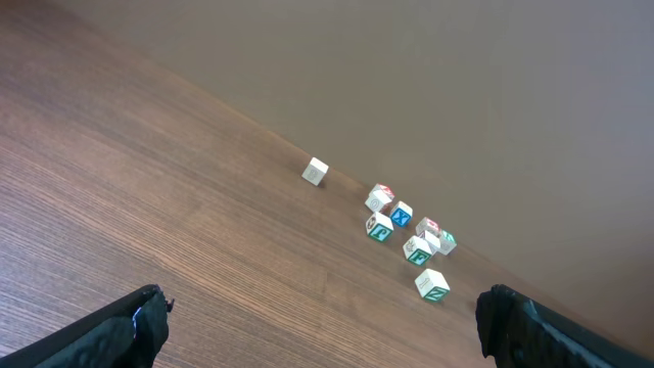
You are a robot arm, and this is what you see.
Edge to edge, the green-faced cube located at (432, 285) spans four centimetres.
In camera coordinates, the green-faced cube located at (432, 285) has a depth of forty-five centimetres.
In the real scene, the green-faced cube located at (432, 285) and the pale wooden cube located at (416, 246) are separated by seven centimetres, point to point.
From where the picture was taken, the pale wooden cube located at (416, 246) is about fifty-one centimetres away.
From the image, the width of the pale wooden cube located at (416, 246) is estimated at four centimetres.
